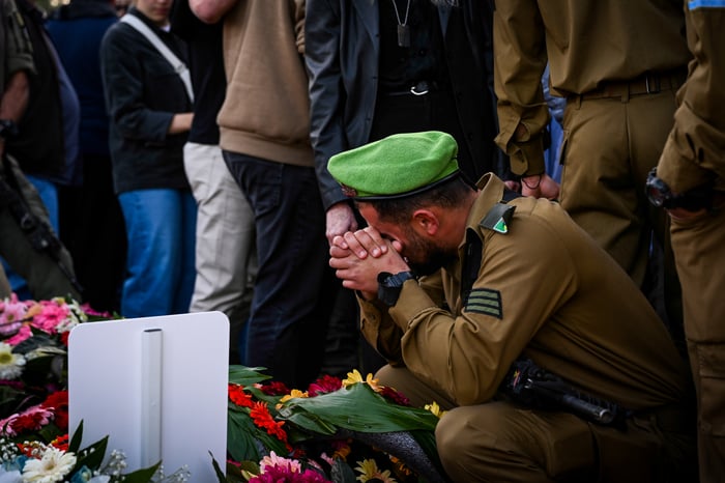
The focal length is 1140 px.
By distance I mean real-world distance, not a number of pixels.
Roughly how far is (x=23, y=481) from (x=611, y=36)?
2240 mm

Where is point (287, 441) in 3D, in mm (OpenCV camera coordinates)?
(-222, 590, 3371)

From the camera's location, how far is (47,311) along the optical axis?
4.75 m

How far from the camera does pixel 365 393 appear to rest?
347cm

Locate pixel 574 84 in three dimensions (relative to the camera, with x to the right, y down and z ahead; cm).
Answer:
(70, -52, 376)

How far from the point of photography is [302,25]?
479 centimetres

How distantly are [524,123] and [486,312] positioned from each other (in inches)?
49.3

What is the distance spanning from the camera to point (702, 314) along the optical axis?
10.1 feet

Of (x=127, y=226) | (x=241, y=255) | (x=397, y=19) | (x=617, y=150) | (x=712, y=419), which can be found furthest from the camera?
(x=127, y=226)

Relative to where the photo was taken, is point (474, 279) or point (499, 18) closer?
point (474, 279)

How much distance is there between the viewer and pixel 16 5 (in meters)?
6.51

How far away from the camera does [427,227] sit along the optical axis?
339 centimetres

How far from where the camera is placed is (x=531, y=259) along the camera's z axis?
10.1 ft

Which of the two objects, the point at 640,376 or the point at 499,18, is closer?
the point at 640,376

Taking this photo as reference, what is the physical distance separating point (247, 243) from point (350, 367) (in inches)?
30.0

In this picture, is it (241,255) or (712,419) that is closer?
(712,419)

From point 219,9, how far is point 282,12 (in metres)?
0.27

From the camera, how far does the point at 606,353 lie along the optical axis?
325cm

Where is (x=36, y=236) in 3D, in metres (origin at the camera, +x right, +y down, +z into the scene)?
(-1.64, -0.02, 5.71)

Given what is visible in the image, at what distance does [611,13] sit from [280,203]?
175 centimetres

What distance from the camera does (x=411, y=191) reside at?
3.34 m

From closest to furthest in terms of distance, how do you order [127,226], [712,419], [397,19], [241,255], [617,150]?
[712,419] < [617,150] < [397,19] < [241,255] < [127,226]

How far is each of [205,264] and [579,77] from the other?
2.26 m
